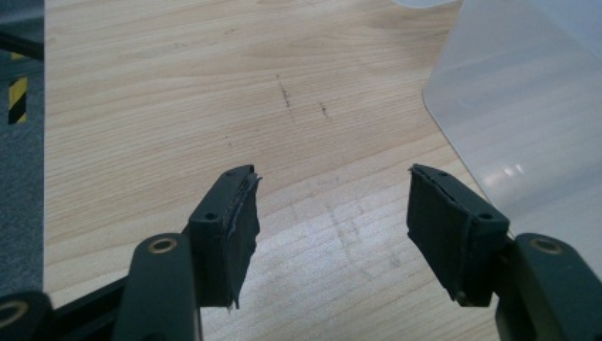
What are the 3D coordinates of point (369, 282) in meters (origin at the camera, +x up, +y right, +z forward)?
(-0.055, 0.034, 0.152)

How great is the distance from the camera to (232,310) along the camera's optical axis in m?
0.15

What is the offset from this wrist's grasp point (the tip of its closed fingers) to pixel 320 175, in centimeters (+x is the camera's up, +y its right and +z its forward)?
(0.4, 0.1, 6.5)

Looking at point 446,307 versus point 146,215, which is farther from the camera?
point 146,215

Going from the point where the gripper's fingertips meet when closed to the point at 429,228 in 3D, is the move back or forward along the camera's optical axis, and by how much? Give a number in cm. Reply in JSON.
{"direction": "back", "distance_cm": 2.4}

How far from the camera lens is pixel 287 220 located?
0.547 feet

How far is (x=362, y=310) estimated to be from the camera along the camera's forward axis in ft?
0.48

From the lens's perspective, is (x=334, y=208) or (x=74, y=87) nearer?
(x=334, y=208)

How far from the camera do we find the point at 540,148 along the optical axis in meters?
0.14

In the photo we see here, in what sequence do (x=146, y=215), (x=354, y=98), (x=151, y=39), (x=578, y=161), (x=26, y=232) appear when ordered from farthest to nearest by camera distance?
(x=26, y=232)
(x=151, y=39)
(x=354, y=98)
(x=146, y=215)
(x=578, y=161)

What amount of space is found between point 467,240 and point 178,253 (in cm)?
6.6

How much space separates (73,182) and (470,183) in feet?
0.75

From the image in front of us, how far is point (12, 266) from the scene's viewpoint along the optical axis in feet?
2.41

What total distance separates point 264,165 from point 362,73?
3.83 inches

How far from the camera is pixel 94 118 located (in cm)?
19.6

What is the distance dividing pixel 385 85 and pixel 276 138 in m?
0.08

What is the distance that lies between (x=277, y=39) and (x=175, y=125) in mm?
100

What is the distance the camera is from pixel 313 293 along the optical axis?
15.0 centimetres

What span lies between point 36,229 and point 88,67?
0.79 m

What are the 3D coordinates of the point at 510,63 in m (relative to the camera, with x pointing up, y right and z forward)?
(0.047, 0.091, 0.134)

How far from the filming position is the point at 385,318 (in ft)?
0.47

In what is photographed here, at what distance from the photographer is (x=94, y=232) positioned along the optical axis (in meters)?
0.16

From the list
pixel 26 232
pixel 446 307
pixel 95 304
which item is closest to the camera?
pixel 95 304

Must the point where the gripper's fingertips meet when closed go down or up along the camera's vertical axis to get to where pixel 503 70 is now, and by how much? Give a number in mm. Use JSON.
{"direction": "up", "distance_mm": 53}

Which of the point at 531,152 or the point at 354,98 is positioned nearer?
the point at 531,152

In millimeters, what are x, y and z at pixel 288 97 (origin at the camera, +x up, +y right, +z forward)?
(48, -8, 205)

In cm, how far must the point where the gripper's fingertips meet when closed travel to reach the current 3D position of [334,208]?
5.9
